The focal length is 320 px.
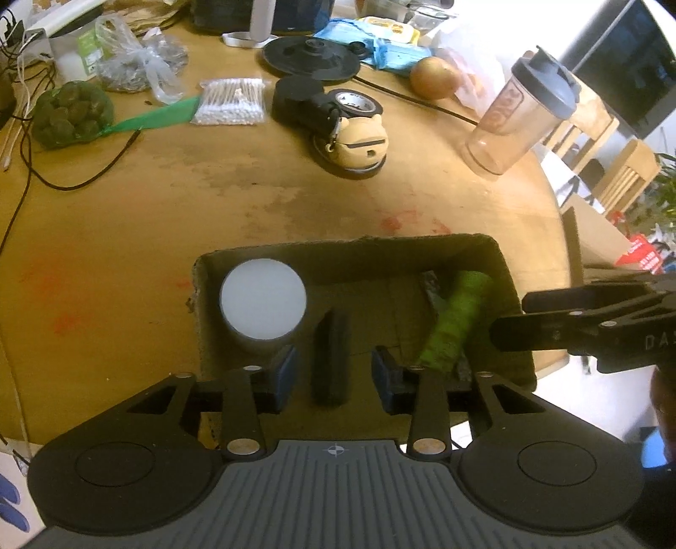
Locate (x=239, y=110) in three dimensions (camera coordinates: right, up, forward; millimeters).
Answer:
(-98, 176, 275)

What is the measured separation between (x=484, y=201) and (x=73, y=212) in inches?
17.61

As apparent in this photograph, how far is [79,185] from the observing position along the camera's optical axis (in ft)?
0.729

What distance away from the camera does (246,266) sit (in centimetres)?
17.6

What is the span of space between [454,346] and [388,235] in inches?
4.64

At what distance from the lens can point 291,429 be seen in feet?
0.679

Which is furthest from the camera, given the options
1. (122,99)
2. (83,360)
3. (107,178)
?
(122,99)

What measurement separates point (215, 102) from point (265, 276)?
0.223 meters

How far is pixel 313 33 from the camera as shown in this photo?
39.7cm

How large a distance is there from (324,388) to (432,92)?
40.6 cm

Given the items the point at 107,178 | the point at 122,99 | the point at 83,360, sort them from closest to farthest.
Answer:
the point at 83,360, the point at 107,178, the point at 122,99

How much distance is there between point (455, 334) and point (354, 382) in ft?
0.278

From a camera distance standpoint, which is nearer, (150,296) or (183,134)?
(150,296)

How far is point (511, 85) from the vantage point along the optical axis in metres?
0.260

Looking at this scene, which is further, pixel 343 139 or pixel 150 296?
pixel 343 139

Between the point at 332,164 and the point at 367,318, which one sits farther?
the point at 332,164

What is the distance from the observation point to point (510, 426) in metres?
0.063

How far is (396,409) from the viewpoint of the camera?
0.098 m

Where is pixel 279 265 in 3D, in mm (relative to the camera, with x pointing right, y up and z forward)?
(-33, 11, 181)

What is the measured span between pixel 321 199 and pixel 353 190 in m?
0.035

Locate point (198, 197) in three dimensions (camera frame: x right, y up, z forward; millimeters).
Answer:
(-121, 76, 252)

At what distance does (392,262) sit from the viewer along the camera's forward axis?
0.237 meters

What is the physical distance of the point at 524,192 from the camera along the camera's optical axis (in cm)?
38.2
